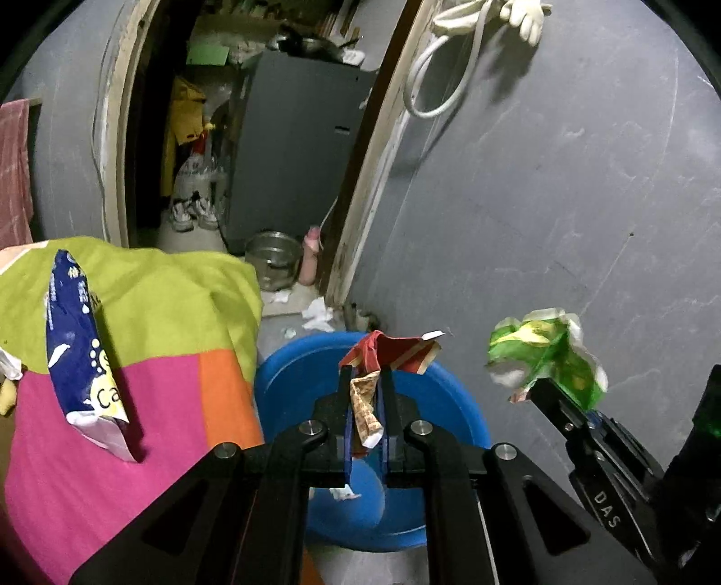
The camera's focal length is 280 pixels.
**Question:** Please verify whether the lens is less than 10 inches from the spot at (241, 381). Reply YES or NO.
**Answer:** YES.

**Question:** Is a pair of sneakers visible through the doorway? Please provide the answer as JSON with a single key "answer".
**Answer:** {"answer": "yes"}

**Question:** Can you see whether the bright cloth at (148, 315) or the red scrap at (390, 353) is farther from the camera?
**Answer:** The bright cloth.

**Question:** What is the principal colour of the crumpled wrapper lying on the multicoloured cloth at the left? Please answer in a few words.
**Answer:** Dark blue

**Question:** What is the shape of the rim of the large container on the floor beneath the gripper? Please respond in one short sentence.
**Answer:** The rim of the container is round.

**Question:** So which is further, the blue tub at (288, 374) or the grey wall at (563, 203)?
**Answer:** The grey wall.

